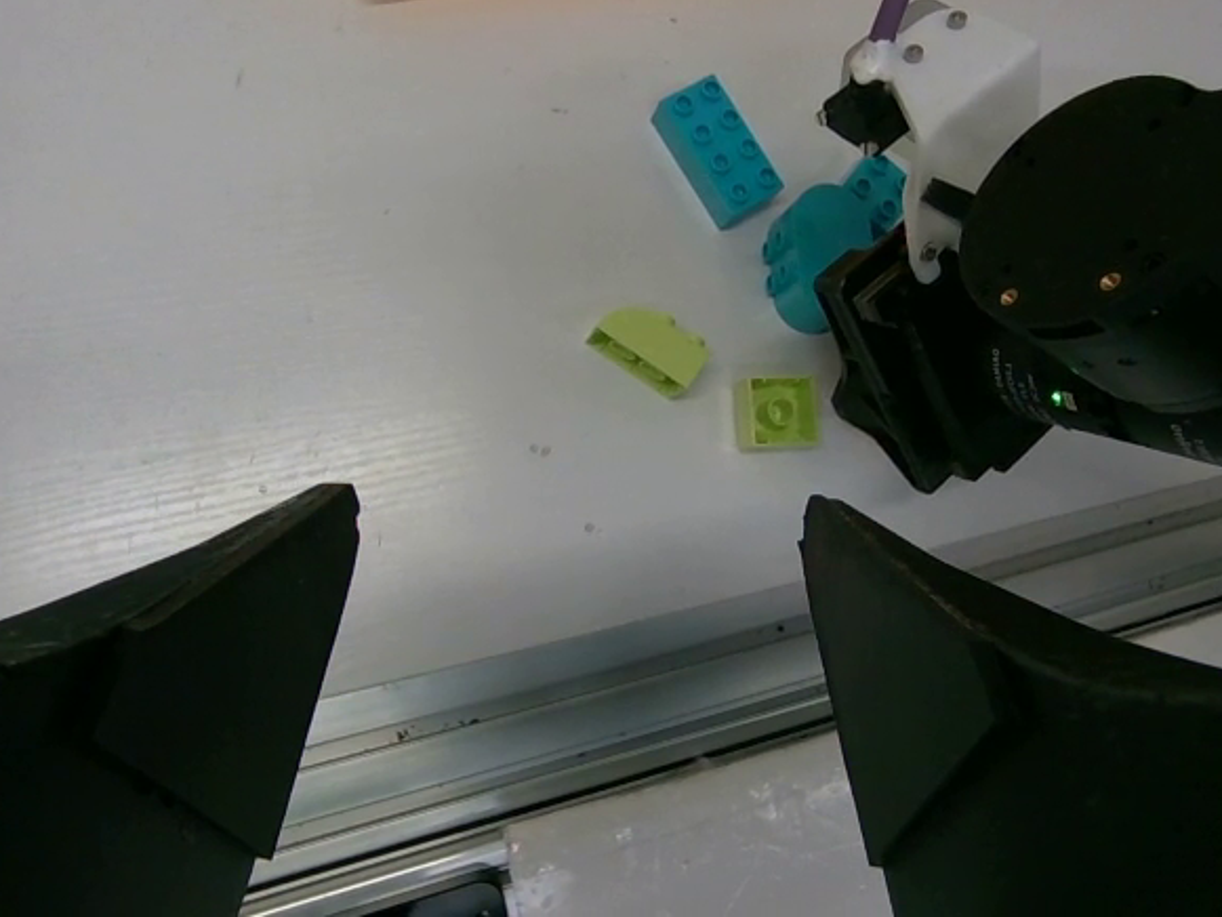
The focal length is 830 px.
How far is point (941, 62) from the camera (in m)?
0.244
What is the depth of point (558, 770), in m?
0.363
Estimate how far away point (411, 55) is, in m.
0.378
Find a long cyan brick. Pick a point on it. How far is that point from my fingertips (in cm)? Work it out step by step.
Where the fingertips would meet: at (574, 512), depth: about 14.9 cm
Long cyan brick: at (718, 148), depth: about 38.0 cm
Forward = object depth - fingertip depth = 38.0 - 14.9 = 23.1 cm
Right of the fingertips: about 5.7 cm
Down from the fingertips: about -14.2 cm
Straight-line distance = sqrt(forward^2 + right^2 + down^2) = sqrt(23.1^2 + 5.7^2 + (-14.2)^2) = 27.7 cm
